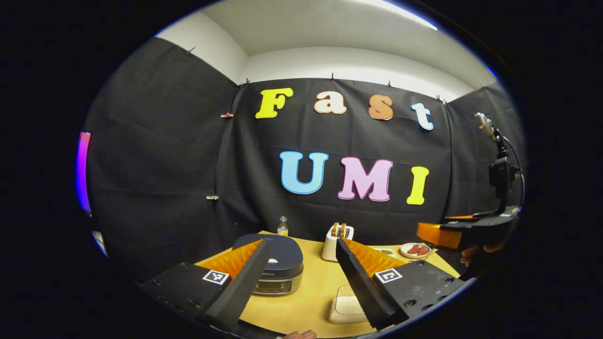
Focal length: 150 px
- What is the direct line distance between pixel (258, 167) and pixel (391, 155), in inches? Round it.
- 37 in.
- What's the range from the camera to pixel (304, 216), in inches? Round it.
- 38 in.
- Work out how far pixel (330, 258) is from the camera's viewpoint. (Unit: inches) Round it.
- 24 in.
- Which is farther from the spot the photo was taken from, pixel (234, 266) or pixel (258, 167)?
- Pixel (258, 167).
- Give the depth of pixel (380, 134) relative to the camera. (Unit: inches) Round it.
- 36 in.
